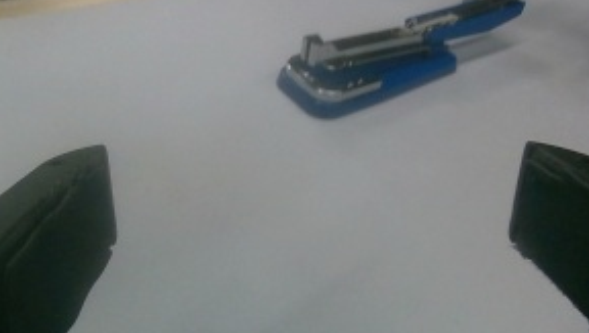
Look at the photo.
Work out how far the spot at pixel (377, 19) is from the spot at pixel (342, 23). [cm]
approx 3.6 cm
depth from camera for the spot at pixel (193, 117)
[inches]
Roughly 10.5 in.
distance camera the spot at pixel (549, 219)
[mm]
Approximately 86 mm.
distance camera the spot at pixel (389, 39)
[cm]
Around 29.9 cm.
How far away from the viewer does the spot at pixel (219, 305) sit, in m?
Roughly 0.179 m.
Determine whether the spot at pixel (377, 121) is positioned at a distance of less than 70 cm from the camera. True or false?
true
